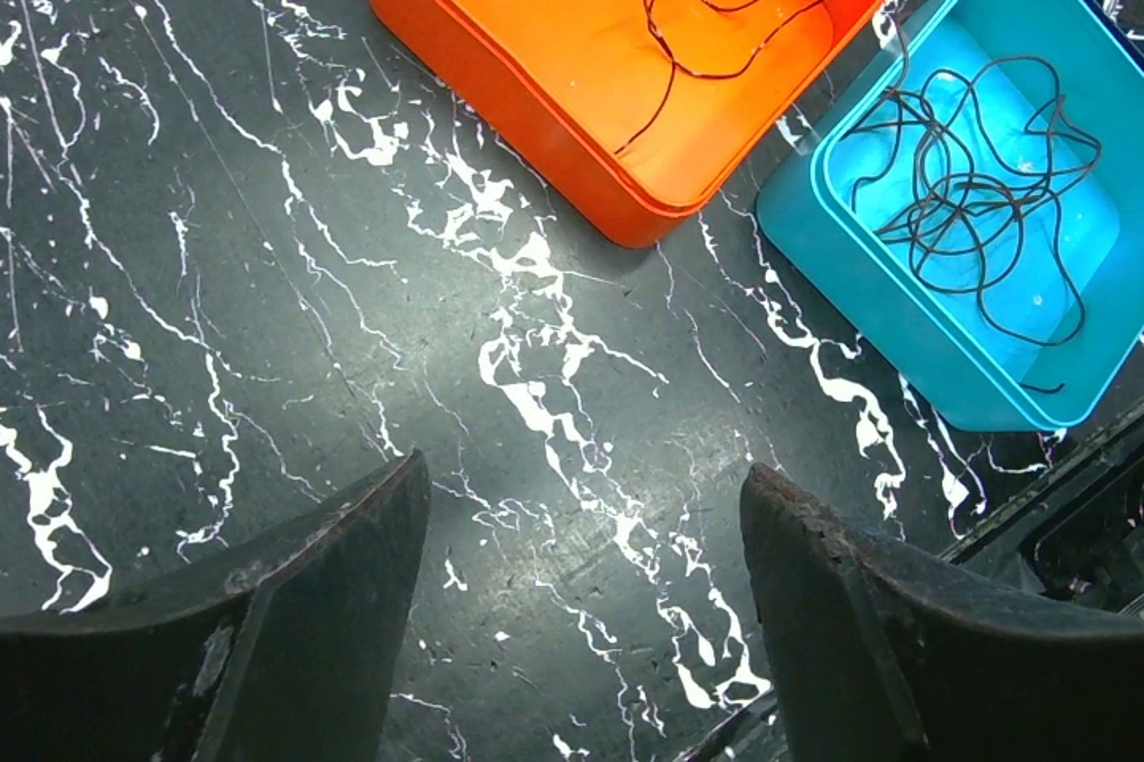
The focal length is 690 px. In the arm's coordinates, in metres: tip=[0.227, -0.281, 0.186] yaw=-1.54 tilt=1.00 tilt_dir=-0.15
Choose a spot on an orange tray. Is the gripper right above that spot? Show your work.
Orange tray: pixel (553, 62)
Spot straight below the gripper: (487, 461)
Offset right in the picture: about 0.028 m
Offset up in the picture: about 0.191 m
Picture right, in the arm's axes = (cos(yaw), sin(yaw)) = (cos(-1.54), sin(-1.54)) = (0.031, -1.000)
Picture up, in the arm's axes = (-sin(yaw), cos(yaw)) = (1.000, 0.031)
Move = offset right * picture right + offset up * picture up = 0.028 * (0.031, -1.000) + 0.191 * (1.000, 0.031) = (0.192, -0.022) m
Target = tip + move = (0.227, -0.281) + (0.192, -0.022) = (0.419, -0.303) m
Length of the move = sqrt(0.192^2 + (-0.022)^2) = 0.193 m
Lined up (within 0.02 m)? 0.193 >= 0.02, so no
